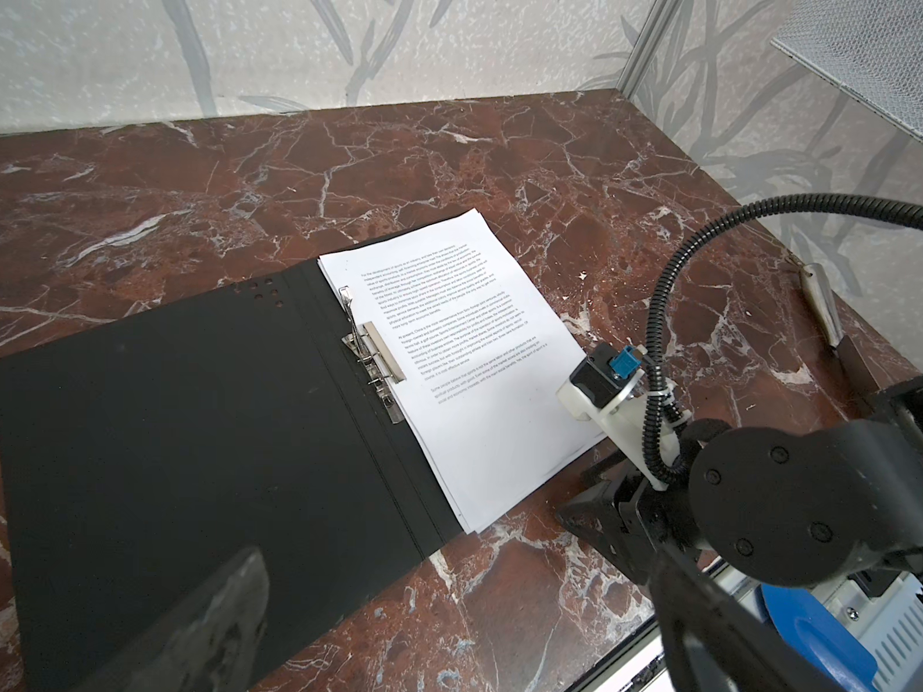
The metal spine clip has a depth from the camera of 39.2cm.
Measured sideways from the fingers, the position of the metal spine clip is 8.9cm to the left.
